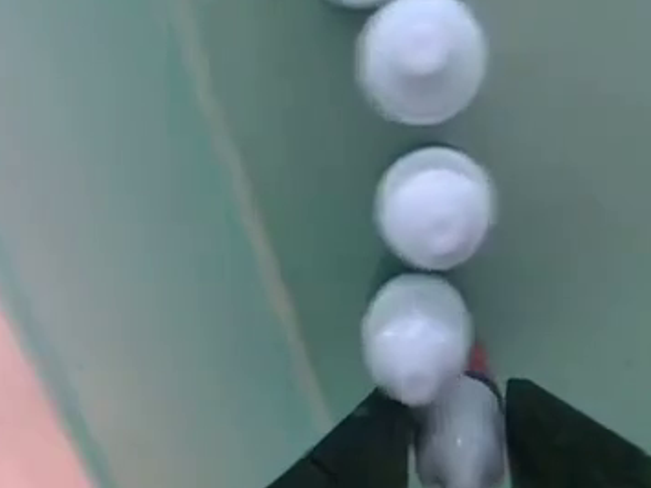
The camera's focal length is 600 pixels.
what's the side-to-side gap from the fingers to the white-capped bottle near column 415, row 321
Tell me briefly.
0.8 centimetres to the left or so.
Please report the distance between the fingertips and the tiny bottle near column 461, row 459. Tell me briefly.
Approximately 0.9 centimetres.
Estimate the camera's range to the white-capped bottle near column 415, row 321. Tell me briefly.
Roughly 10.0 centimetres from the viewpoint.
